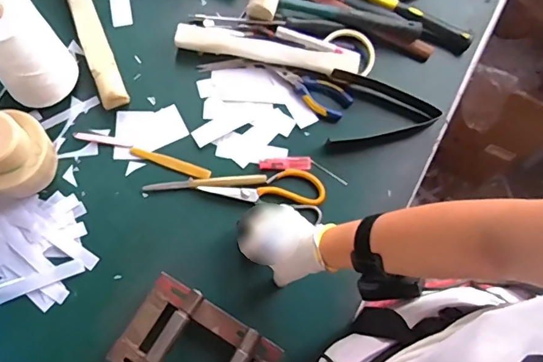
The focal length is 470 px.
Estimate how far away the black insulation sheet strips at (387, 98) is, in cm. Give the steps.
Endpoints: (326, 145), (441, 112)
Physical size: about 19.1 cm
Apparent size = sqrt((441 - 326)^2 + (145 - 112)^2) = 120 px
Depth = focal length * physical size / apparent size = 470 * 19.1 / 120 = 74.8 cm
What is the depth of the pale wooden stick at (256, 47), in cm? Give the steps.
Endpoints: (175, 34), (359, 66)
Physical size: about 30.7 cm
Apparent size = sqrt((359 - 175)^2 + (66 - 34)^2) = 187 px
Depth = focal length * physical size / apparent size = 470 * 30.7 / 187 = 77.2 cm
